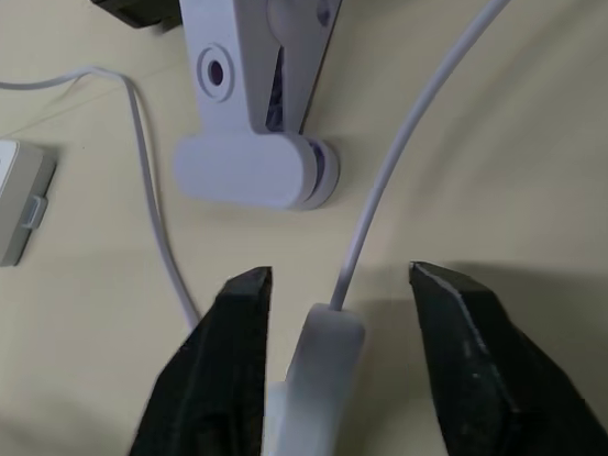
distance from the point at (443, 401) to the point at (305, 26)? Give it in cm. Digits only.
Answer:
12.2
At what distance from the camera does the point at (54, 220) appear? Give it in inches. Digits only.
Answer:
11.1
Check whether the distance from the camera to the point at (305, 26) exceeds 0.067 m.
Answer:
Yes.
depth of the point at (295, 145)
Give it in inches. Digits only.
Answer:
5.0
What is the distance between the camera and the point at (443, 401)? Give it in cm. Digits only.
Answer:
8.0
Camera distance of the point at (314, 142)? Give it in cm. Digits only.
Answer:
13.8
